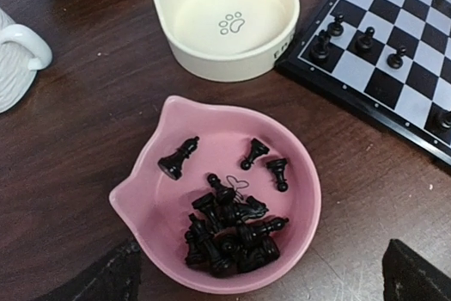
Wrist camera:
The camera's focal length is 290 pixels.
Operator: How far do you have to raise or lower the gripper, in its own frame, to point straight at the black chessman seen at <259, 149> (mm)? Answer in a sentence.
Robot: The gripper's vertical error to the black chessman seen at <259, 149>, expressed in its own frame, is 26 mm down.
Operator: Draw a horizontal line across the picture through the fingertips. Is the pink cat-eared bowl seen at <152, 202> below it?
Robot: No.
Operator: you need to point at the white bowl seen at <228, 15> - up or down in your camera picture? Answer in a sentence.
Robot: From the wrist cam's viewpoint, getting the tool on the white bowl seen at <228, 15> means going up.
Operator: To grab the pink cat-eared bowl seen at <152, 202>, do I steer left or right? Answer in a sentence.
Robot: From the hand's current position, the pink cat-eared bowl seen at <152, 202> is to the left.
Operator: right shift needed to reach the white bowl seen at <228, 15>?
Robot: No.
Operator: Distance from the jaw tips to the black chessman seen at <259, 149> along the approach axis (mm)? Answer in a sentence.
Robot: In the gripper's forward direction, the gap from the tips to the black chessman seen at <259, 149> measures 116 mm.
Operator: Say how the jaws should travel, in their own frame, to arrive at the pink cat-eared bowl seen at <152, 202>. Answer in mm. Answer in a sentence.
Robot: The TCP reaches the pink cat-eared bowl seen at <152, 202> after a tool-frame translation of 82 mm to the left, 56 mm down and 86 mm forward.
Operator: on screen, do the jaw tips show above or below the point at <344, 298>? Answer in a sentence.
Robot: The jaw tips appear above the point at <344, 298> in the image.
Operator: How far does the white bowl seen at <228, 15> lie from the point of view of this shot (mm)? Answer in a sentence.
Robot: The distance between the camera and the white bowl seen at <228, 15> comes out to 275 mm.
